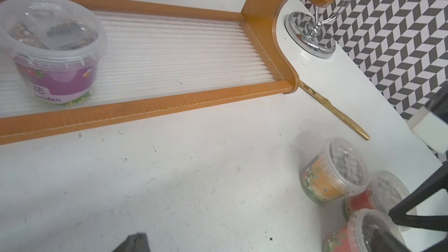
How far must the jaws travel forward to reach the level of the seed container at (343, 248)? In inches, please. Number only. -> 3.6
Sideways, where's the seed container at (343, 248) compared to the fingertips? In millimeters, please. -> 98 right
